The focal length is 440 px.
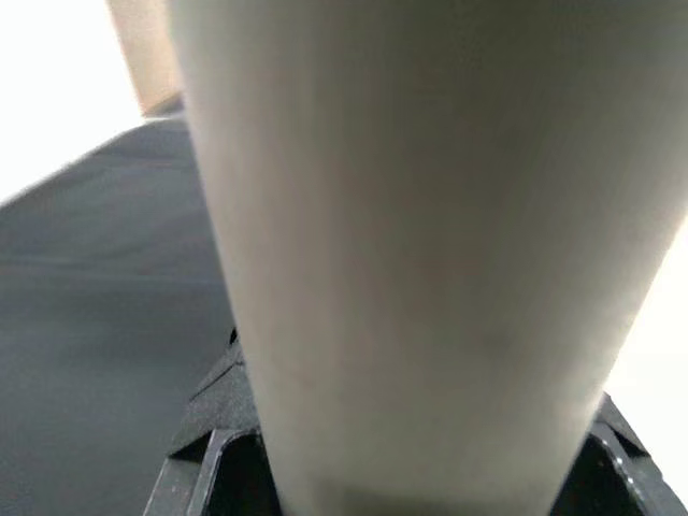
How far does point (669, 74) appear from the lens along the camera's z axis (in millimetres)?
38

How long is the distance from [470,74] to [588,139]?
0.01 meters

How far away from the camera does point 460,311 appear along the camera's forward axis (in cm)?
4.4

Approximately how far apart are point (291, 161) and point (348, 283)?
0.044 ft

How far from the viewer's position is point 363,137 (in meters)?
0.04

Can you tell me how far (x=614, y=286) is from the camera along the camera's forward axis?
4.5 centimetres

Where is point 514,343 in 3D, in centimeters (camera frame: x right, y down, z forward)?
(1.8, 0.9, 4.6)

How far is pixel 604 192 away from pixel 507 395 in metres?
0.02

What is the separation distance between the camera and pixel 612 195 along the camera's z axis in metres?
0.04

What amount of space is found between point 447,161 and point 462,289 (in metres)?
0.01

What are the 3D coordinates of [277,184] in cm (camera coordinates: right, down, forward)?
(-0.6, -0.7, 4.3)

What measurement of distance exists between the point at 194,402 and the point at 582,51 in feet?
0.22

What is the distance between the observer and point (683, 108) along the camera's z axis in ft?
0.13

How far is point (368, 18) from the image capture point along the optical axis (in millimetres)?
35

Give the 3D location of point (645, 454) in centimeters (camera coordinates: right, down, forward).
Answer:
(4.3, 2.8, 6.2)

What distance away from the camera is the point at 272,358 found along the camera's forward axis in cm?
5.4

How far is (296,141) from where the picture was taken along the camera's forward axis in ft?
0.13

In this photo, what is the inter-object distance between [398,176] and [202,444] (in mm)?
47
